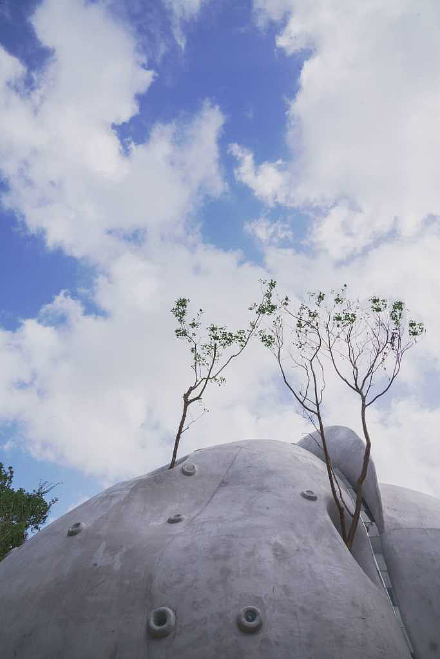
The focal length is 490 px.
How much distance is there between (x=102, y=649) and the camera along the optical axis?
23.3 feet

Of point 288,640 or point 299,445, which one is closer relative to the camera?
point 288,640

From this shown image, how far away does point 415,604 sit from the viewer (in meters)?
8.67

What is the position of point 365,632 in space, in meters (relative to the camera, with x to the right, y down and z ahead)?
(2.08, 4.33, 7.01)

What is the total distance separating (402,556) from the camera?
9.52 metres

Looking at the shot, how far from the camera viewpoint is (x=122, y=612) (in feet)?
24.5

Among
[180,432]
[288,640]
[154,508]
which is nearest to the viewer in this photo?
[288,640]

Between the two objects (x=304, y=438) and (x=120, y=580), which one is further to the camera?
(x=304, y=438)

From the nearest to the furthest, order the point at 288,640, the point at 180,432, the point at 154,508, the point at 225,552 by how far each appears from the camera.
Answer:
the point at 288,640 → the point at 225,552 → the point at 154,508 → the point at 180,432

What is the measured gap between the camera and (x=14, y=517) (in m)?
24.7

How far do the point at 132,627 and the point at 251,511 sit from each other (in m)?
2.80

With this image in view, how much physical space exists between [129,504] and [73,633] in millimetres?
2702

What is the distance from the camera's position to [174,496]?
399 inches

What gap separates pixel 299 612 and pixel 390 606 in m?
2.06

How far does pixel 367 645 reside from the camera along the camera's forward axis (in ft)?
22.5

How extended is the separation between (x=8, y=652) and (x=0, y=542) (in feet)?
56.8

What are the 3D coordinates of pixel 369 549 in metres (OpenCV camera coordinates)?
(2.91, 4.30, 9.55)

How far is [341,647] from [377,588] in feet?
5.92

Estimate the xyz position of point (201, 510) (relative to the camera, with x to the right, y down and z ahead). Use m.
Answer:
(-0.35, 3.51, 9.49)

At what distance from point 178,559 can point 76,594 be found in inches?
66.5

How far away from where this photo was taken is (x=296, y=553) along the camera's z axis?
7.94 metres

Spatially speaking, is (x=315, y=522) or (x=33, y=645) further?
(x=315, y=522)

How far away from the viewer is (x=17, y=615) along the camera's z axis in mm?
7832
